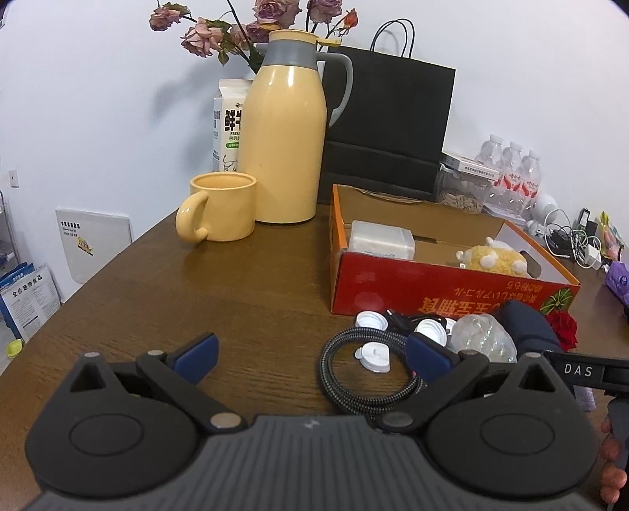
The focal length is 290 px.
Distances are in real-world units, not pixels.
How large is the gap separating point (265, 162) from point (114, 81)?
0.646 m

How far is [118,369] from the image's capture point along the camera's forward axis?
3.07 inches

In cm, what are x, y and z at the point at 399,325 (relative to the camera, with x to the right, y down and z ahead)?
(7.9, 5.7, 25.4)

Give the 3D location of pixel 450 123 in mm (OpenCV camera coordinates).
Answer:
(321, -322, 571)

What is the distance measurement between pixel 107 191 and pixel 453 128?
0.994 metres

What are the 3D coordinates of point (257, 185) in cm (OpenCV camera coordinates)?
(-8.2, -11.5, 42.5)

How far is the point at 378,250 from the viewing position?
1.171ft

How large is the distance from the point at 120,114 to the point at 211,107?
30.5cm

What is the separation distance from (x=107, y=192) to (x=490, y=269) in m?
1.001

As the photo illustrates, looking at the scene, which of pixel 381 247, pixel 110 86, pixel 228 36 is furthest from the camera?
pixel 110 86

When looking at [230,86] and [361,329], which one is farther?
[230,86]

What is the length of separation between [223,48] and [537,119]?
744 millimetres

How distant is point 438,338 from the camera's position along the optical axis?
226 mm

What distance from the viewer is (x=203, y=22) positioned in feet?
1.097

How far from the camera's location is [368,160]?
536mm

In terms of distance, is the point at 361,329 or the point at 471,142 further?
the point at 471,142

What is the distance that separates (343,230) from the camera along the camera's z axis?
0.283m

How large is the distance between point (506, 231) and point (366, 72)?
39.1 cm

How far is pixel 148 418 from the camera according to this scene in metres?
0.053

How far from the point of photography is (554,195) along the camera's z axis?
1.962 feet

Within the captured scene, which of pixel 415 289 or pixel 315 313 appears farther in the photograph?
pixel 315 313

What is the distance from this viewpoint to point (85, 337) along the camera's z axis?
20.1 cm

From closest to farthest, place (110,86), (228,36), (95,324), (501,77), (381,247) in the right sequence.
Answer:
(95,324) → (381,247) → (228,36) → (501,77) → (110,86)
